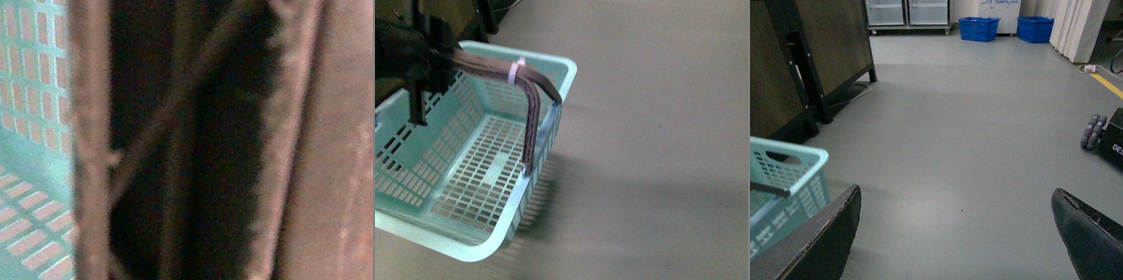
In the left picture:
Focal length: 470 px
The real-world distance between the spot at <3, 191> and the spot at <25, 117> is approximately 51 mm.
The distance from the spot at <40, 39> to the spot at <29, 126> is 62 mm.
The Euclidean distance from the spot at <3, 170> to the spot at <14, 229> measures 59 mm.
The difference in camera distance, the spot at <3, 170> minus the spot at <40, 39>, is 51 mm.
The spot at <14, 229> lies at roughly 275 mm from the camera.
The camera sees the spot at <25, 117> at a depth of 299 mm.
